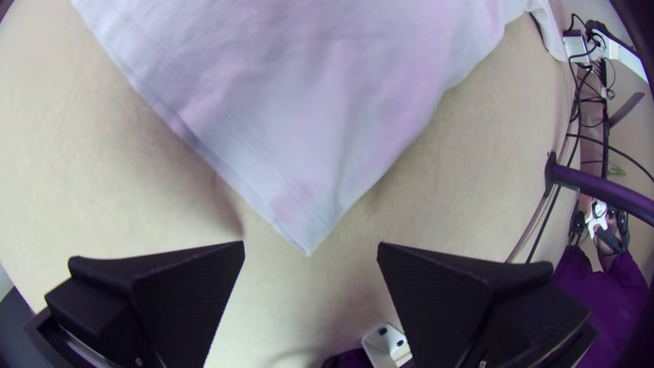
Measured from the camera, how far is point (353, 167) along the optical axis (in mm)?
126

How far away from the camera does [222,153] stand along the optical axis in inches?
4.25

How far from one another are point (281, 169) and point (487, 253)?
218 millimetres

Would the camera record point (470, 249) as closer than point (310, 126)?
No

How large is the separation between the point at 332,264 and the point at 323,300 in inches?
1.16

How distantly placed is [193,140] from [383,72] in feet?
0.35

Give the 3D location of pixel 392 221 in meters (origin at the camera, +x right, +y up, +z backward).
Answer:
(0.050, -0.021, -0.141)

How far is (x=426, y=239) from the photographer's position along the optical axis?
15.3 cm

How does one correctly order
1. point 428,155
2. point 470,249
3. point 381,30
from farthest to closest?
point 470,249, point 428,155, point 381,30

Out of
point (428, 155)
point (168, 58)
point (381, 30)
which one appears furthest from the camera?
point (428, 155)

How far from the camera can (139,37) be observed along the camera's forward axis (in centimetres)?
8.0

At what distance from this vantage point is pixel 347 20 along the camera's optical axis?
0.10m

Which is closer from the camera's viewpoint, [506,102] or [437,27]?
[437,27]

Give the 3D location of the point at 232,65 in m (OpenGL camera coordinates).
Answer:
(-0.038, 0.059, -0.098)

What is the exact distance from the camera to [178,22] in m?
0.08

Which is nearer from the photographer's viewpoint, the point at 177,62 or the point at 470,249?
the point at 177,62

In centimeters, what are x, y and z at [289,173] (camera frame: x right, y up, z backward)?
(-1.2, 0.7, -11.8)

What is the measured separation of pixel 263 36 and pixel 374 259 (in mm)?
147

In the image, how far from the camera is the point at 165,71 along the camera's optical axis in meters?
0.09

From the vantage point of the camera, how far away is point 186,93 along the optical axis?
96 mm

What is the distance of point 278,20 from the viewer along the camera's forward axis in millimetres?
97

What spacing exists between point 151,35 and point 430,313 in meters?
0.17

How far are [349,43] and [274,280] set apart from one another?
0.14 m
